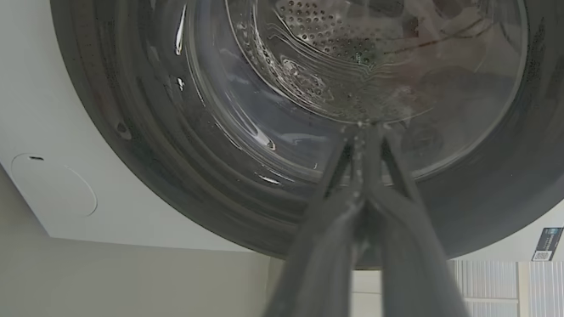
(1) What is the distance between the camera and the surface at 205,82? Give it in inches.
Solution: It's 16.9 in away.
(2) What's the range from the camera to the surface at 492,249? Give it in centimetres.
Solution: 48.5 cm from the camera.
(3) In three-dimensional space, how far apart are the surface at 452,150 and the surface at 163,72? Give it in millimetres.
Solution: approx 293 mm
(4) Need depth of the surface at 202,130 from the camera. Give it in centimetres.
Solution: I'd say 44.6 cm.
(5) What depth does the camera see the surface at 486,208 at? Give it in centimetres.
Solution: 40.3 cm.
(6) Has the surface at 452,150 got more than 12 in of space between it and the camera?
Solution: yes
